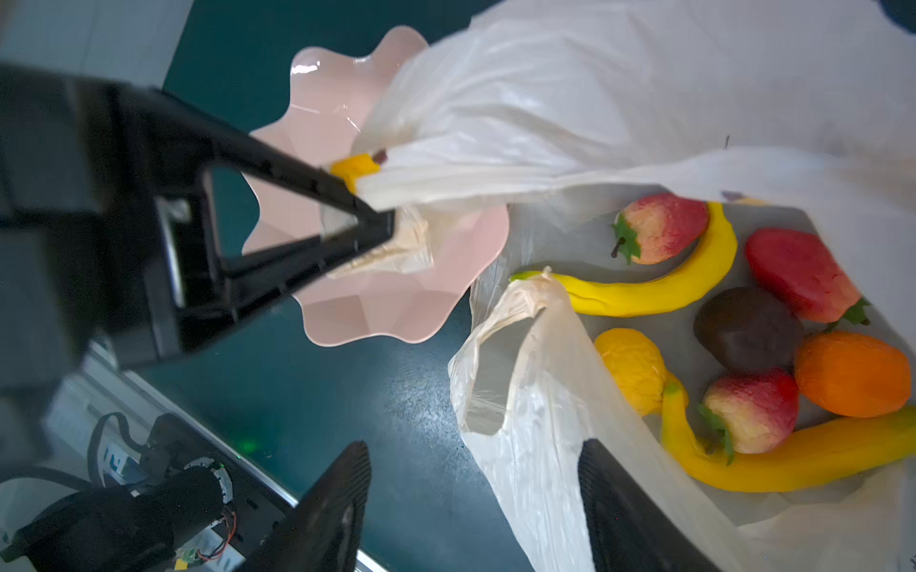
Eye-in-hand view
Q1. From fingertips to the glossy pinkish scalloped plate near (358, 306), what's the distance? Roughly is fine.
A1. approx. 24cm

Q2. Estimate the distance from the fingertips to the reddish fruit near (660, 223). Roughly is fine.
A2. approx. 25cm

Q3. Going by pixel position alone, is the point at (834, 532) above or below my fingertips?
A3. below

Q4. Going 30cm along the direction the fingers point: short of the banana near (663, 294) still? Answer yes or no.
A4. no

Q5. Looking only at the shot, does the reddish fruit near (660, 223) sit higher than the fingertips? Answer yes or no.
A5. yes

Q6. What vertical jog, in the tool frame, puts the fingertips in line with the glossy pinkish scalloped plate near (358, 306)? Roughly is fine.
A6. 7cm down

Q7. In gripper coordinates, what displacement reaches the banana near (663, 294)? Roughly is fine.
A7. 17cm right, then 4cm down, then 18cm forward

